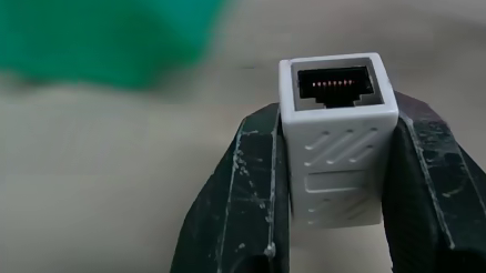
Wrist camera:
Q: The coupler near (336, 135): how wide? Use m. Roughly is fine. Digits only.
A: 0.02
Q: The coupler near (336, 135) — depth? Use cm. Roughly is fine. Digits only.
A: 8
